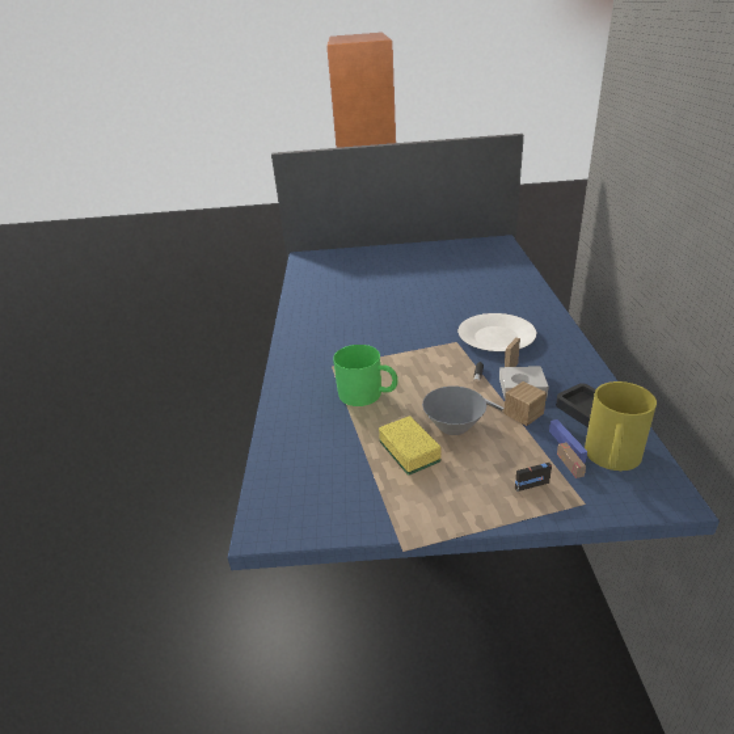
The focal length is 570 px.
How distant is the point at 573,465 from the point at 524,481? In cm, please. 8 cm
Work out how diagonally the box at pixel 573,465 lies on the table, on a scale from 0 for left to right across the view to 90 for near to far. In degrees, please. 77°
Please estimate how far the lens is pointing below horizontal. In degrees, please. 33°
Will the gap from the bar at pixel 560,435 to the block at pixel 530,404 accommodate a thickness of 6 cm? no
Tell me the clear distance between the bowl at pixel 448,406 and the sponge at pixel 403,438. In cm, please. 2 cm
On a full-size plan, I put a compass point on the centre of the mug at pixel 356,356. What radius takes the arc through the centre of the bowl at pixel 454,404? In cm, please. 19 cm
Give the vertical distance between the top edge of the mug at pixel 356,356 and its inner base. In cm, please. 7 cm
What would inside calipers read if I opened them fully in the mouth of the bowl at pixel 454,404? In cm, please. 10 cm
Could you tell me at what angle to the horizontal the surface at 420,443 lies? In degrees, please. 0°
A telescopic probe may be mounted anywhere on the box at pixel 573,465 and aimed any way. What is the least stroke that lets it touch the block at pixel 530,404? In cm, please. 7 cm
